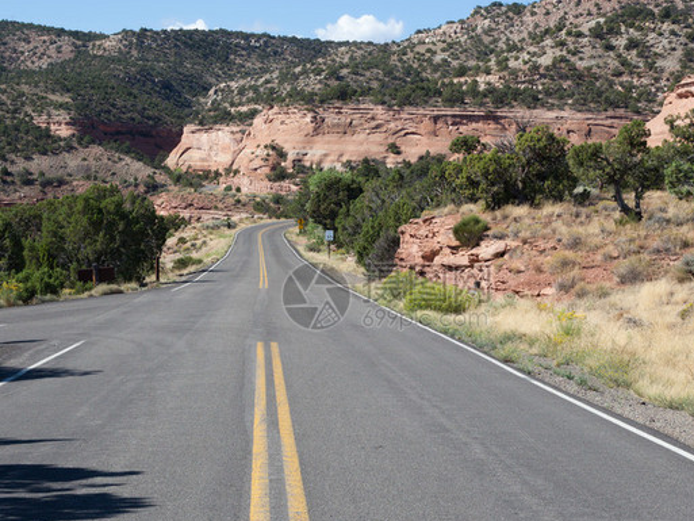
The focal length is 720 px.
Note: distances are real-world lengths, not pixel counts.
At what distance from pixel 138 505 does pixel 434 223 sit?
2936 cm

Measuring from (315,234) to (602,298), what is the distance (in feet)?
169

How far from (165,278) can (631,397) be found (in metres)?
40.2

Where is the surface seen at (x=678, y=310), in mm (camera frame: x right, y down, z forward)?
(8312, 1251, 17583)

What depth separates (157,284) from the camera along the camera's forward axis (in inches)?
1555

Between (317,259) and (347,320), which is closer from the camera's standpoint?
(347,320)

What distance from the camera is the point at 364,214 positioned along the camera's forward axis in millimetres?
51774

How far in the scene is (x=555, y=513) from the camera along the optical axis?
5002 mm

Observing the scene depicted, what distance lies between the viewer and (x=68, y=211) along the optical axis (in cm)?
4170

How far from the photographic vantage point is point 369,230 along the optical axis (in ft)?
139

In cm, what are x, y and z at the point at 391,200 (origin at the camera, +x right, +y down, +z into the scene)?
(311, -407, 4974)

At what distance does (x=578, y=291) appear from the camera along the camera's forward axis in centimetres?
2243

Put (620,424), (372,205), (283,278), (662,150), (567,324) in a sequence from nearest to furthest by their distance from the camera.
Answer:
1. (620,424)
2. (567,324)
3. (662,150)
4. (283,278)
5. (372,205)

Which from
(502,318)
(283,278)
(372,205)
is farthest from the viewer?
(372,205)

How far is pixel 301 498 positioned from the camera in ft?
17.5

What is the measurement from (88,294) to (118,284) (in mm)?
4222

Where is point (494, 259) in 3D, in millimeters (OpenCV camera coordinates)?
(5654, -45, 27311)

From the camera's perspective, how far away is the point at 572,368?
1236cm

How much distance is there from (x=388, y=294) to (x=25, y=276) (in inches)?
762

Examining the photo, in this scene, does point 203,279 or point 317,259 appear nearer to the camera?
point 203,279

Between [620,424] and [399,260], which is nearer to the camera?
[620,424]

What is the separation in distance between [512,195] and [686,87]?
1226 inches

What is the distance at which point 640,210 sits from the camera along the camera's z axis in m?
30.2
